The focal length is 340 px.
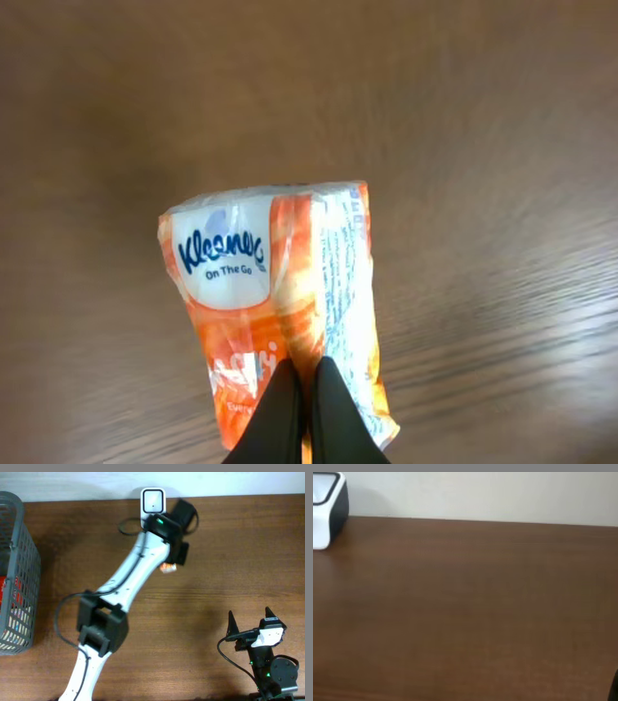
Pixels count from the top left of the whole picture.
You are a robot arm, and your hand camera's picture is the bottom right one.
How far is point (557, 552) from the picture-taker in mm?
535

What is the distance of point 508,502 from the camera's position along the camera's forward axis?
60.6 cm

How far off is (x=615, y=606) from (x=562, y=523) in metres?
0.243

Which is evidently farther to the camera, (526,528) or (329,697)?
(526,528)

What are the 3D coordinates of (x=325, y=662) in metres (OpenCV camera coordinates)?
(-0.134, 0.072, 0.325)

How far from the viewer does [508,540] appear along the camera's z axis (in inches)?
22.03

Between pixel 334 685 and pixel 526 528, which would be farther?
pixel 526 528

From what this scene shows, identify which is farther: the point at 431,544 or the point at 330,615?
the point at 431,544

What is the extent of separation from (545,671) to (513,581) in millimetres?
154

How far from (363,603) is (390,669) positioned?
4.38 inches

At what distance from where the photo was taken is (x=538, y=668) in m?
0.336

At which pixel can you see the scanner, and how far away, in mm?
[313, 508], 478 mm

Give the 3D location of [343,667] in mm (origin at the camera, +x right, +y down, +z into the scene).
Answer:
(-115, 76, 322)

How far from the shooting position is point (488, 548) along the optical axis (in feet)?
1.744

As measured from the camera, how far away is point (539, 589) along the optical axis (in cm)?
44.8

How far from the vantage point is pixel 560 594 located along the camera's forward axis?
17.29 inches

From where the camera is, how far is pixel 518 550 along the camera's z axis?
533mm

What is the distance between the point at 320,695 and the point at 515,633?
0.655ft
